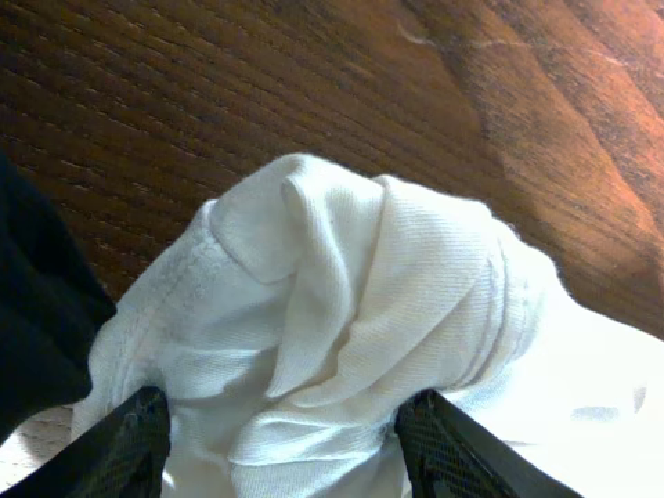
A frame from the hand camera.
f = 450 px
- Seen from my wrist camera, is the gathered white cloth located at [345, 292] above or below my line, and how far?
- up by 0.032 metres
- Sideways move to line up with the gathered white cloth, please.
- right by 0.011 metres
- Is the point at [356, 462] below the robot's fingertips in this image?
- yes
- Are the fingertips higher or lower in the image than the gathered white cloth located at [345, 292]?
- lower
